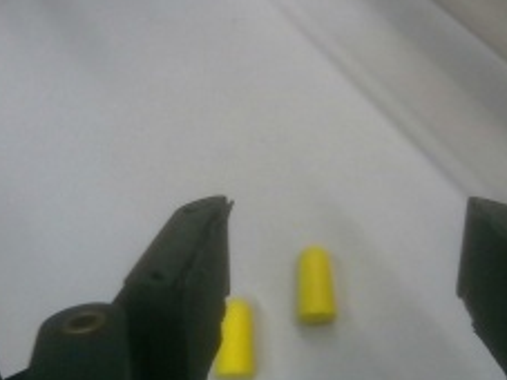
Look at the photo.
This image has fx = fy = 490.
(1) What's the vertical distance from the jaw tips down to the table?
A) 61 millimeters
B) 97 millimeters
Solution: A) 61 millimeters
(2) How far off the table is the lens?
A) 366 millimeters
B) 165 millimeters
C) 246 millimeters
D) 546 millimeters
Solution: B) 165 millimeters
